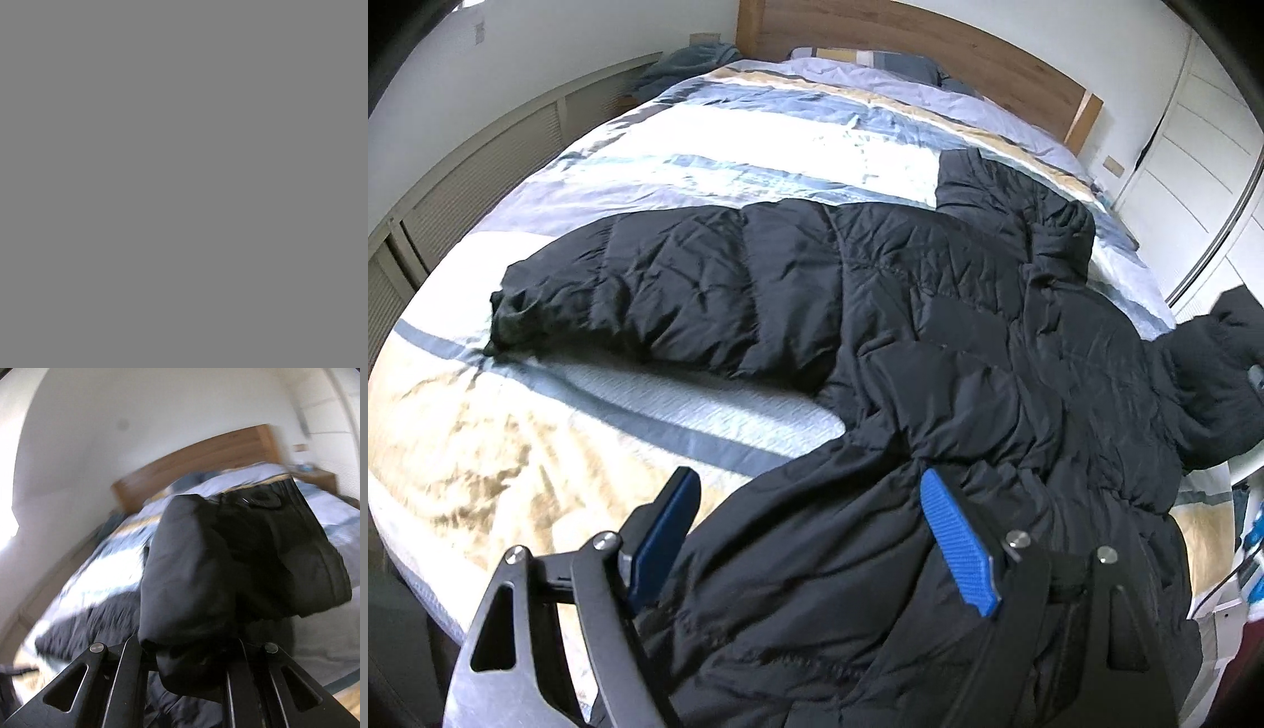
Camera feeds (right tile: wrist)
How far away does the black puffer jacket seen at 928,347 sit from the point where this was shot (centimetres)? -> The black puffer jacket seen at 928,347 sits about 24.8 centimetres away.
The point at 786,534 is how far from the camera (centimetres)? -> Its depth is about 17.7 centimetres.
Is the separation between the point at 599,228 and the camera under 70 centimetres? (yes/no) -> Yes.
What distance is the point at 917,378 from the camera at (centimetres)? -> Its depth is about 23.0 centimetres.
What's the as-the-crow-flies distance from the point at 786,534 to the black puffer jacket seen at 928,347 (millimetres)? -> About 165 millimetres apart.
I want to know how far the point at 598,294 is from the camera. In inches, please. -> Looks like 8.8 inches.
